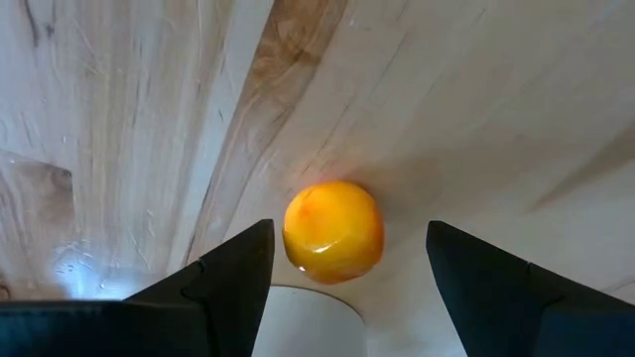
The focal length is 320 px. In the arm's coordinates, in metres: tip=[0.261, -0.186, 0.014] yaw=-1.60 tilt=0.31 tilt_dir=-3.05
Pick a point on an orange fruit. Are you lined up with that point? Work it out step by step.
Orange fruit: at (333, 231)
Spot straight below the gripper: (349, 237)
Gap right in the image ≈ -0.006 m
Gap up in the image ≈ 0.016 m
Image right, in the arm's axes = (cos(yaw), sin(yaw)) = (cos(-1.60), sin(-1.60)) = (-0.029, -1.000)
Image up, in the arm's axes = (-sin(yaw), cos(yaw)) = (1.000, -0.029)
Move = gap right × image right + gap up × image up = -0.006 × (-0.029, -1.000) + 0.016 × (1.000, -0.029) = (0.016, 0.006) m
New position = tip + move = (0.261, -0.186) + (0.016, 0.006) = (0.277, -0.180) m
Distance to move = √(0.016² + 0.006²) = 0.017 m
Lined up (within 0.02 m)? 0.017 < 0.02, so yes
